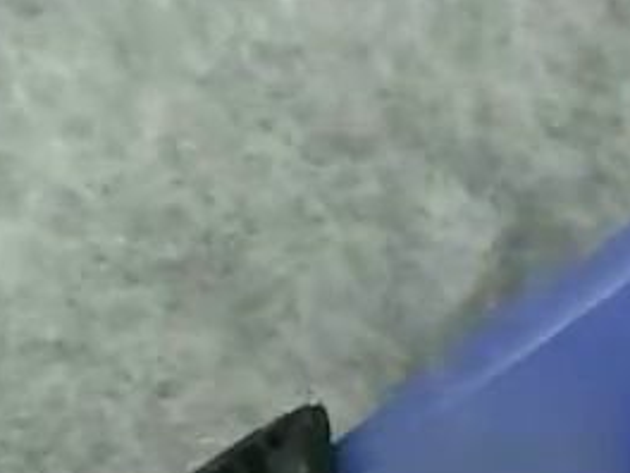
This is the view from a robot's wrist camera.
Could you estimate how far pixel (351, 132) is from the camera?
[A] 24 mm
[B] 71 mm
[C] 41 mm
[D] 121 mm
D
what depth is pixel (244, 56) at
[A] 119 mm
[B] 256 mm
A
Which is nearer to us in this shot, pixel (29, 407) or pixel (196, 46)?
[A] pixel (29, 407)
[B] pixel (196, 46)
B
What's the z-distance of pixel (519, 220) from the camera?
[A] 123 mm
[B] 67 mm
A
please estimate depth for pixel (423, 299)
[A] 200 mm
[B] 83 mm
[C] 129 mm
C
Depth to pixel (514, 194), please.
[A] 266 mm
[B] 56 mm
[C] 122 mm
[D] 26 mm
C
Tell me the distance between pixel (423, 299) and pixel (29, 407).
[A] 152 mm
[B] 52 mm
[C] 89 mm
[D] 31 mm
B
